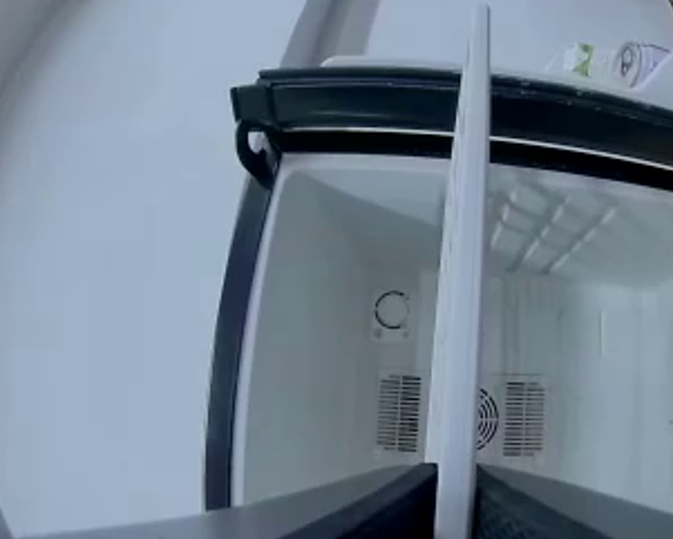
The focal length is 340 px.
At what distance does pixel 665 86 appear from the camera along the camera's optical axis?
147 mm

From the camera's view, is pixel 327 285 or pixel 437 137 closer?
pixel 437 137

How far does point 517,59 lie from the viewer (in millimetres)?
786

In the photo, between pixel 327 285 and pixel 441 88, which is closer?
pixel 441 88

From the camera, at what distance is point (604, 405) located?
0.29 meters

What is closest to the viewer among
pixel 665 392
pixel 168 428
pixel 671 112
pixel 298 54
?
pixel 671 112

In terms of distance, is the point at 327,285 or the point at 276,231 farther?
the point at 327,285

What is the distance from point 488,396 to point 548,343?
9.8 cm

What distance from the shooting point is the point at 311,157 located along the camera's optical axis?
0.23m

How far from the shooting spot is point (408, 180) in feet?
0.74

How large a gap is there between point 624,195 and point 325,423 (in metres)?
0.30

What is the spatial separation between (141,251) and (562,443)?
867mm

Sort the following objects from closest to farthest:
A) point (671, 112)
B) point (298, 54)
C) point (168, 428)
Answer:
1. point (671, 112)
2. point (168, 428)
3. point (298, 54)

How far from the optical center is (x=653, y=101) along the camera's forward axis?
156mm

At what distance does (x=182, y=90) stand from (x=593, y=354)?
3.577 feet

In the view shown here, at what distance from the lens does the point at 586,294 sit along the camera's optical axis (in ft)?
1.10

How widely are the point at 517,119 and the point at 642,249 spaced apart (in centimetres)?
19.2

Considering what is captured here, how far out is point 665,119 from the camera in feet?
0.45

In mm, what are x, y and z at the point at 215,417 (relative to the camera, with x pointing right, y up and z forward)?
(-74, -84, 195)

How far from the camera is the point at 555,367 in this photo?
1.064 feet

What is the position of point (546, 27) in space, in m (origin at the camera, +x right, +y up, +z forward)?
(0.577, 0.775, 0.798)

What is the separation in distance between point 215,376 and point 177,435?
1.819 ft

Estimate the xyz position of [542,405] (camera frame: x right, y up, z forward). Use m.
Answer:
(0.229, -0.158, 0.317)
